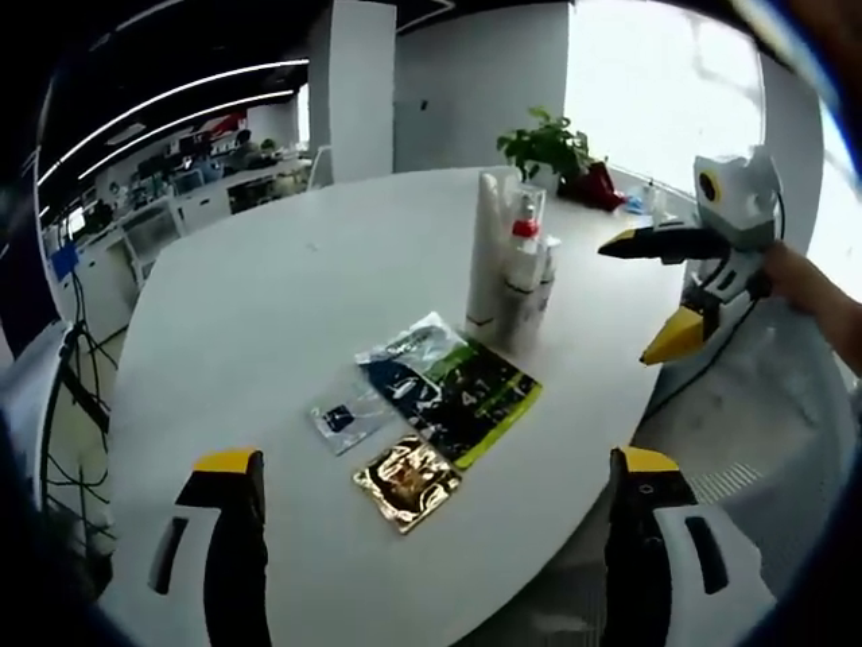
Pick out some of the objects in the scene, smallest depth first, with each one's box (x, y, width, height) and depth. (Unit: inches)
- gold foil packet: [353, 434, 108, 100], 7.7 in
- white bottle: [465, 168, 55, 174], 8.7 in
- small clear plastic packet: [310, 365, 87, 91], 9.6 in
- white bottle: [536, 236, 24, 92], 9.7 in
- white bottle: [496, 217, 47, 136], 9.7 in
- clear bottle with red cap: [504, 193, 37, 98], 9.7 in
- green potted plant: [497, 106, 94, 87], 32.7 in
- white bottle: [642, 179, 25, 46], 41.9 in

